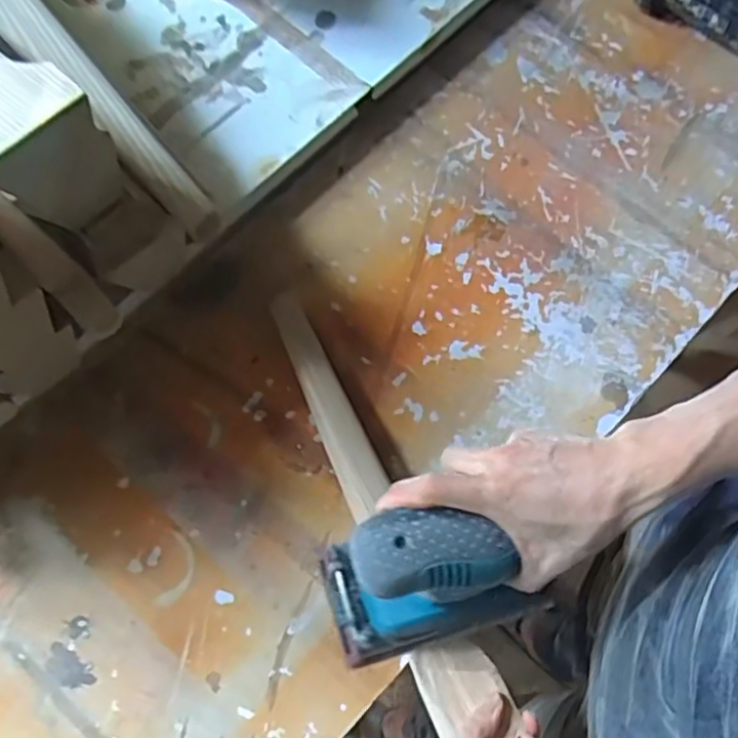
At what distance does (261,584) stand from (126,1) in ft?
2.24

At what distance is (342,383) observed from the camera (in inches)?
26.13

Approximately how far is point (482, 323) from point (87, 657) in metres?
0.50

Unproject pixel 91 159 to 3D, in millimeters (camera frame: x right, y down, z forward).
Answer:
(-205, -151, 538)

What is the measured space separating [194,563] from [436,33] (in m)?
0.62

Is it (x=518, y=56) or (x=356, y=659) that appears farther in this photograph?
(x=518, y=56)

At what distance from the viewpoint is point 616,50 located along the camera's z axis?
81.0 cm

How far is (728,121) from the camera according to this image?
0.76 metres

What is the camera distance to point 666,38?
2.650 ft

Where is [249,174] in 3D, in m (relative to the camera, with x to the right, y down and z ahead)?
(-0.120, -0.194, 0.724)

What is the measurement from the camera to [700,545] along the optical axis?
43.7 centimetres

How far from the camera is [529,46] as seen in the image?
814mm

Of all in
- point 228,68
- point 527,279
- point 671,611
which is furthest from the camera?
point 228,68

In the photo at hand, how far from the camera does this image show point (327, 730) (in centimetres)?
54.2

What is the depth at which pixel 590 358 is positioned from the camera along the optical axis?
662 millimetres

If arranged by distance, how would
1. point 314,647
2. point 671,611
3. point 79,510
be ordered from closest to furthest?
point 671,611 → point 314,647 → point 79,510

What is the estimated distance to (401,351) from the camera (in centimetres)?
68.2

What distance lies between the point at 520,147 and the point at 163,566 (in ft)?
1.92

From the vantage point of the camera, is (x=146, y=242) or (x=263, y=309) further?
(x=263, y=309)

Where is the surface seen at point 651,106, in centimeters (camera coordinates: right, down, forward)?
(32.8, -29.7, 77.7)

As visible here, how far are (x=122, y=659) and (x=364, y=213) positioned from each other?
509 millimetres

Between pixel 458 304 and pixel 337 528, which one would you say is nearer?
pixel 337 528

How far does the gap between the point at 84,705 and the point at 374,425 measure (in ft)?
1.19
